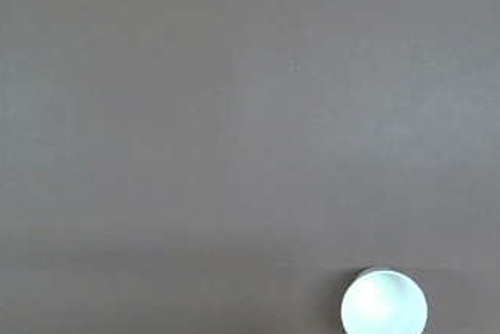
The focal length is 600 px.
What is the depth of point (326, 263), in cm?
61.2
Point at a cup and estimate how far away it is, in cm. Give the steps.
Position in the image: (383, 305)
Edge pixels: (342, 310), (426, 310)
Span in pixels = 426 − 342 = 84 px
True span ≈ 8.1 cm
Depth = focal length × true span / span in pixels = 600 × 8.1 / 84 = 57.9 cm
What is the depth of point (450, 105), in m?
0.590
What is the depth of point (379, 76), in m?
0.589
